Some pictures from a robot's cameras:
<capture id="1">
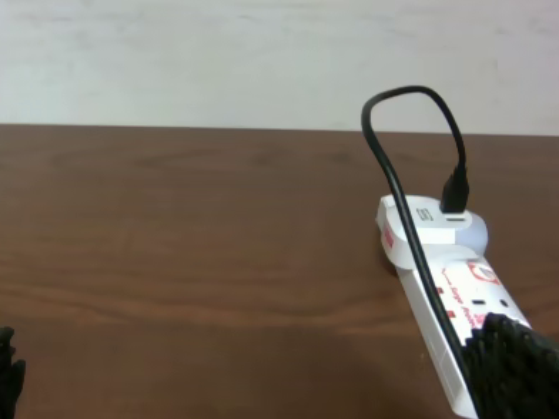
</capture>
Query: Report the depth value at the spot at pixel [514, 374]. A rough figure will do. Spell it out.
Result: Eight centimetres.
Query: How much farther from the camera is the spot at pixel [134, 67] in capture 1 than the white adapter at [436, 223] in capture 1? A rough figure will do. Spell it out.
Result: Twenty-two centimetres.
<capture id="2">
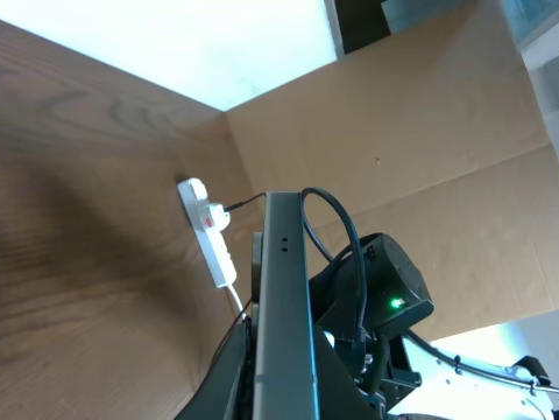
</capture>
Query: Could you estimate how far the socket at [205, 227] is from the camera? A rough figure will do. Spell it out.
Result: Sixty-nine centimetres.
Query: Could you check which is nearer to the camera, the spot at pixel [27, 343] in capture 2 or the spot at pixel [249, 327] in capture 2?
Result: The spot at pixel [249, 327] in capture 2.
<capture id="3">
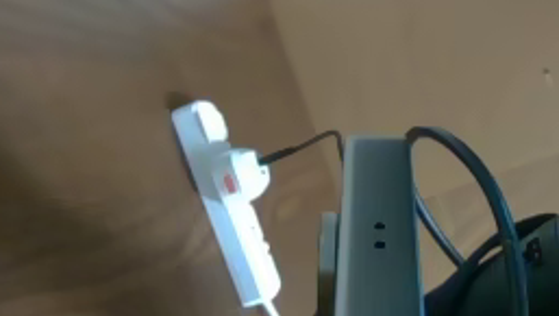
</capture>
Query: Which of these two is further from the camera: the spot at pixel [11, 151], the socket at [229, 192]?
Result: The socket at [229, 192].
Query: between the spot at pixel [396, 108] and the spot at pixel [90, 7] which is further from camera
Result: The spot at pixel [396, 108].
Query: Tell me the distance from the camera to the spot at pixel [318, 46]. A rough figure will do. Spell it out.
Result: One hundred nine centimetres.
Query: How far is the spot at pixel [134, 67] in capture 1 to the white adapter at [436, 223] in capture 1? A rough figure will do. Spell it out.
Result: Forty-one centimetres.
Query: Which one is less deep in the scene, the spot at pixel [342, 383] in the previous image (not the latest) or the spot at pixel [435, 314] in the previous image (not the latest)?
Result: The spot at pixel [342, 383] in the previous image (not the latest).
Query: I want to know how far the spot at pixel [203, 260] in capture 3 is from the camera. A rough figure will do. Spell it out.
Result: Sixty-seven centimetres.
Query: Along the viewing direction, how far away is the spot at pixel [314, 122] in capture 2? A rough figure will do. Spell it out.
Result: One hundred five centimetres.
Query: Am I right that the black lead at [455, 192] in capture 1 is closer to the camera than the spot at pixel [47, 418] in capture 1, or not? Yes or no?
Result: No.
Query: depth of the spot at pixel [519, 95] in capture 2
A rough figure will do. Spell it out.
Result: Ninety-two centimetres.
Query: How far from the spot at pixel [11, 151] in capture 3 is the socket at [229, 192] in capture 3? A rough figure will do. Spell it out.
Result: Twenty-four centimetres.
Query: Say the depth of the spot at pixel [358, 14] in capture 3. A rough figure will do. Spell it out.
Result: One hundred seven centimetres.
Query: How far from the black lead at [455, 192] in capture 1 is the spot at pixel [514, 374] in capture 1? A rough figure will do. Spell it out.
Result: Twenty-eight centimetres.
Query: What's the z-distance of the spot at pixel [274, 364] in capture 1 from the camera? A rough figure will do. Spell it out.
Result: Twenty-nine centimetres.
